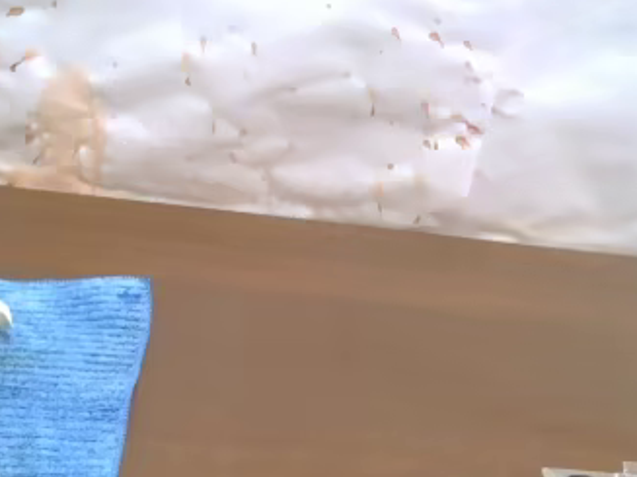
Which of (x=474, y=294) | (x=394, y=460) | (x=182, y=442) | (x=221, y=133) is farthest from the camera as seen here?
(x=221, y=133)

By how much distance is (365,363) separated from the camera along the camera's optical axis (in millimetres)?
430

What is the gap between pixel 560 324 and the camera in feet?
1.76

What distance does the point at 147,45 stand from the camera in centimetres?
55.0

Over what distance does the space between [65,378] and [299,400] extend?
0.14 m

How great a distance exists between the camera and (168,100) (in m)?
0.57

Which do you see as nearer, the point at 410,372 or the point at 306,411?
the point at 306,411

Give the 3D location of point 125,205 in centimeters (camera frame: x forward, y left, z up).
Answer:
(57.9, 18.1, 3.1)

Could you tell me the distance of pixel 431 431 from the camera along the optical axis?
1.249 ft

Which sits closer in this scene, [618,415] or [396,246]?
[618,415]

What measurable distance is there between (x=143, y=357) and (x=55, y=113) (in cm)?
28.7

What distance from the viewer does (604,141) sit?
65.7 centimetres

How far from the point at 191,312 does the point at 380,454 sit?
0.547ft

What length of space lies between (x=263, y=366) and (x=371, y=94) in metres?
0.30

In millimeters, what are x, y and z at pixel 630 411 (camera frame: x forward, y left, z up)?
(444, -206, -117)

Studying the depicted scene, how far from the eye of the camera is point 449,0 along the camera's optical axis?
58.0cm

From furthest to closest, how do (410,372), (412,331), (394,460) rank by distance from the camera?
(412,331)
(410,372)
(394,460)

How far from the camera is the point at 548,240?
692mm

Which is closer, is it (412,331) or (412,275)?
(412,331)

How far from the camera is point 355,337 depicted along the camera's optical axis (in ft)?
1.49

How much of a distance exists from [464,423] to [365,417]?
0.06 meters

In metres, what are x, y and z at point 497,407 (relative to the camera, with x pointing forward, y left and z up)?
(0.417, -0.113, -0.109)

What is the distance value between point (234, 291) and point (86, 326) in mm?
124
